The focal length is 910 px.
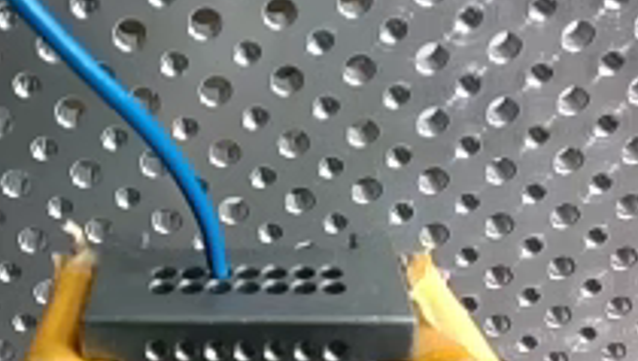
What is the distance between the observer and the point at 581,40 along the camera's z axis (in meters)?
0.263

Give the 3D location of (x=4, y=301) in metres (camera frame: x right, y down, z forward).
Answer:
(-0.097, 0.038, 0.276)

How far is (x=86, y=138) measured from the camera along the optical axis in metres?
0.251

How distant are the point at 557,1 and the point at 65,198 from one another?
14.9 centimetres

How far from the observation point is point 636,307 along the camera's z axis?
1.040 ft

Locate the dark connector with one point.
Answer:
[250, 304]

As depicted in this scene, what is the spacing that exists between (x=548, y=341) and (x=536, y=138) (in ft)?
0.260

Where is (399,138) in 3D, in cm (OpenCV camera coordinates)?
(2.3, -1.2, 26.7)

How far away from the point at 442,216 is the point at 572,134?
4.5cm

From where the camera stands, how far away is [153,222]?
0.887ft

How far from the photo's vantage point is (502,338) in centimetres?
31.6

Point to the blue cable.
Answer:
(37, 28)

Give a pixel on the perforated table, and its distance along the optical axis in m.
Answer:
(566, 74), 0.265 m

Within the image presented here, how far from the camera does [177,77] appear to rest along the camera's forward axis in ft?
0.807

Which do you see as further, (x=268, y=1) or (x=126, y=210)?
(x=126, y=210)

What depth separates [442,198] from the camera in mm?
281

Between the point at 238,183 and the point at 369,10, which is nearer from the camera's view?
the point at 369,10

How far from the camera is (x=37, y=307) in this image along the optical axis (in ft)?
0.915

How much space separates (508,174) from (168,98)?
10.6 cm

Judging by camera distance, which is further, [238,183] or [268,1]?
[238,183]
